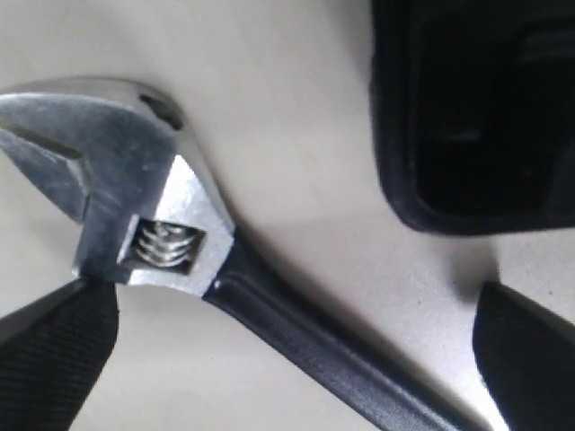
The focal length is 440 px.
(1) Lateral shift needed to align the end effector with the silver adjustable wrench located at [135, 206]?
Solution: 0.036 metres to the left
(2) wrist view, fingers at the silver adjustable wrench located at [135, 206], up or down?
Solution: Up
